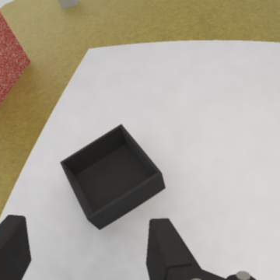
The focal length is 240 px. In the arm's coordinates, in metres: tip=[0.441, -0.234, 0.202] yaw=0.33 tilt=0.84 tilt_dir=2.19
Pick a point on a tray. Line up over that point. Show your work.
Tray: pixel (112, 176)
Where the gripper would land if lowered vertically: (145, 276)
Error right in the image ≈ -0.035 m
Error up in the image ≈ 0.128 m
Image right, in the arm's axes = (cos(yaw), sin(yaw)) = (cos(0.33), sin(0.33)) = (0.946, 0.324)
Image up, in the arm's axes = (-sin(yaw), cos(yaw)) = (-0.324, 0.946)
Move = error right · image right + error up · image up = -0.035 · (0.946, 0.324) + 0.128 · (-0.324, 0.946) = (-0.075, 0.110) m
Target = tip + move = (0.441, -0.234) + (-0.075, 0.110) = (0.366, -0.124) m
Length of the move = √((-0.075)² + 0.110²) = 0.133 m
Lined up before moving (within 0.02 m)? 0.133 ≥ 0.02, so no
